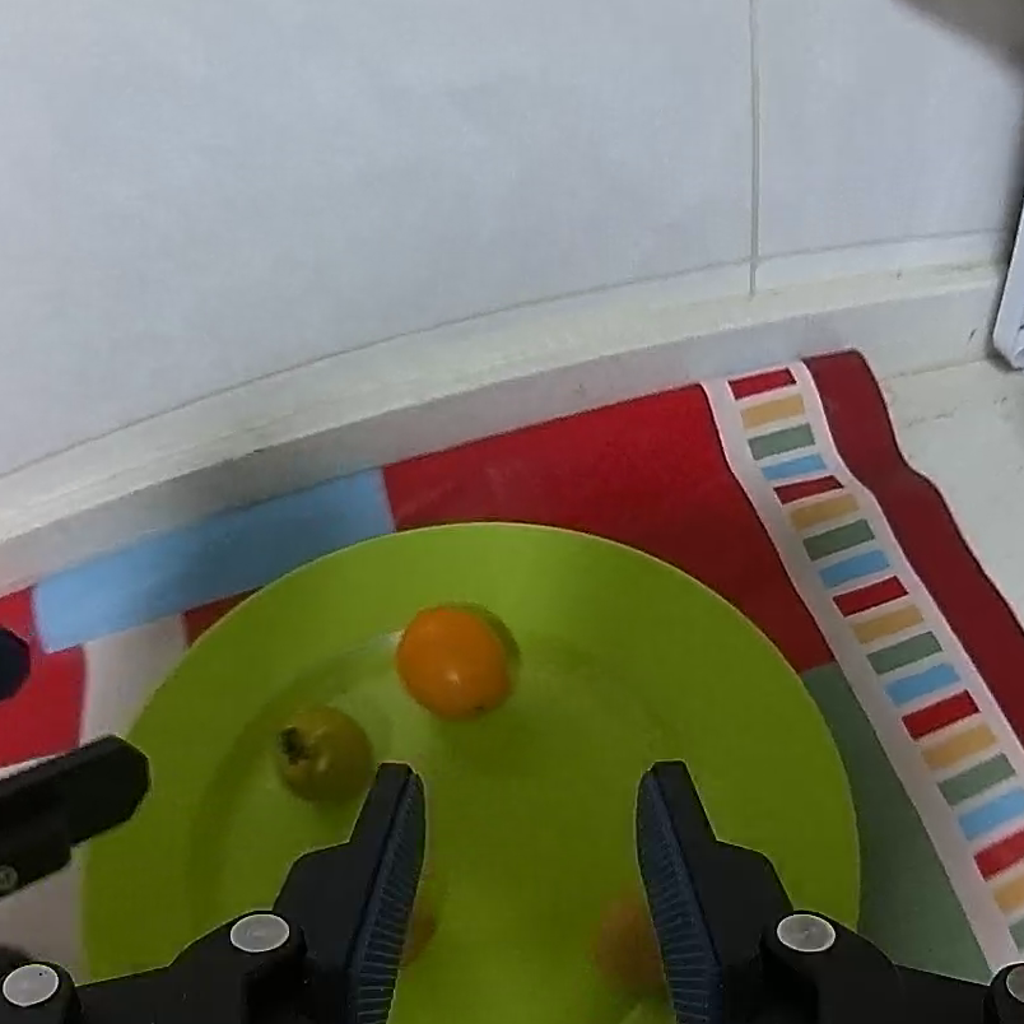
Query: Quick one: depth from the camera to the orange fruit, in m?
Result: 0.221 metres
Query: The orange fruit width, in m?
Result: 0.035 metres
